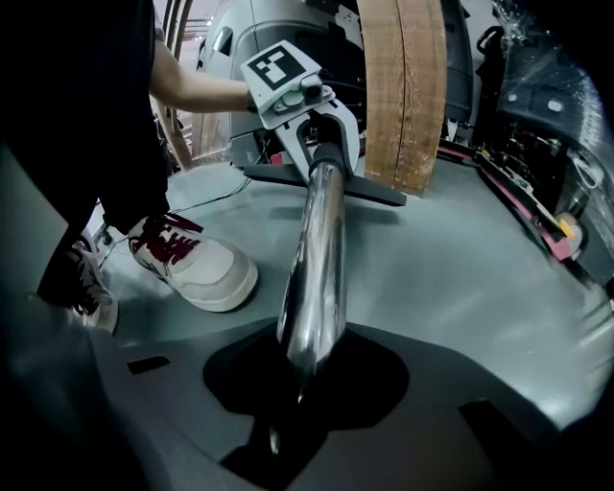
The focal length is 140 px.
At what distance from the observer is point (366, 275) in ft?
0.586

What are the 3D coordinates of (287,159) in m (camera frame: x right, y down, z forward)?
(-0.066, -0.267, 0.400)

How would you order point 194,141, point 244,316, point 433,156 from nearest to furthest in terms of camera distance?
point 244,316
point 433,156
point 194,141

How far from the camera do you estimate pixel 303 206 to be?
302 millimetres

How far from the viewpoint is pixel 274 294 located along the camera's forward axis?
0.582 feet

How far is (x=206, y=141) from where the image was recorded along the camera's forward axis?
2.742 feet

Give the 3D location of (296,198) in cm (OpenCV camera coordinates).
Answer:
(-2.9, -11.6, 33.1)

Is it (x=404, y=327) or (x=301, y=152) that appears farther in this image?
(x=301, y=152)

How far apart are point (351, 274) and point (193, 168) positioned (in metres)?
1.707

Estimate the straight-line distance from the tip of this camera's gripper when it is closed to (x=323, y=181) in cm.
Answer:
11.9

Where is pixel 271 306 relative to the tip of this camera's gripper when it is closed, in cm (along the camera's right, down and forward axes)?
(-3.8, 2.0, 6.1)

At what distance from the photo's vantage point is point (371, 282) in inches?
6.75

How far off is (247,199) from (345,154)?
0.946 ft

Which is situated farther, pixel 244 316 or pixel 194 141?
pixel 194 141

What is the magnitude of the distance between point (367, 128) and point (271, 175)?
23.6 cm

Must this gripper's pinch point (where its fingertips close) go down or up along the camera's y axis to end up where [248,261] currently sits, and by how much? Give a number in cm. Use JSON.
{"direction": "up", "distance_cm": 3.4}

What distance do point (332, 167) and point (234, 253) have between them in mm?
155

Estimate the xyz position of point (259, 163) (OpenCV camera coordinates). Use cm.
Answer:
(-17.0, -28.7, 44.3)

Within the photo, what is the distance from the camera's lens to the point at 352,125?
6.14 inches

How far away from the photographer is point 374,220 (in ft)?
0.810

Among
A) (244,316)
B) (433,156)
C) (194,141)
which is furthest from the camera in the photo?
(194,141)

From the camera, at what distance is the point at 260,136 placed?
0.371m

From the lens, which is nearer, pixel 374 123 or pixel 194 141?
pixel 374 123

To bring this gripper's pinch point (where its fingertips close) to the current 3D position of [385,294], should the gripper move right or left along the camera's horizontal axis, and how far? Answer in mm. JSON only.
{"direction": "right", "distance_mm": 98}

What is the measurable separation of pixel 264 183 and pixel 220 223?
0.646ft

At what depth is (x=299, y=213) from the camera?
287 millimetres

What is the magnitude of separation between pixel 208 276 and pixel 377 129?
39.1cm
